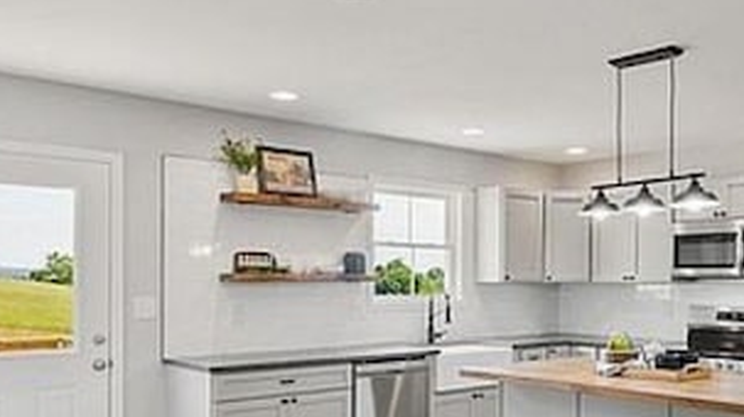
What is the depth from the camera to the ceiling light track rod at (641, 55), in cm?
392.5
